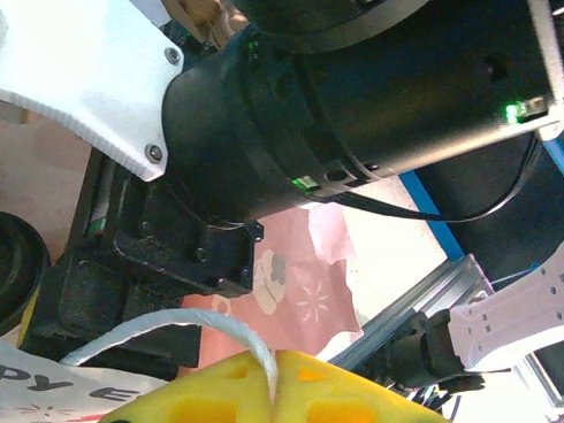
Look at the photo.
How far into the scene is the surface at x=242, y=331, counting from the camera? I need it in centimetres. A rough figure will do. ~9 centimetres.
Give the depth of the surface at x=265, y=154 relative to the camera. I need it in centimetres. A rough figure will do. ~12 centimetres.
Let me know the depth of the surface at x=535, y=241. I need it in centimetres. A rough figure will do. ~73 centimetres.
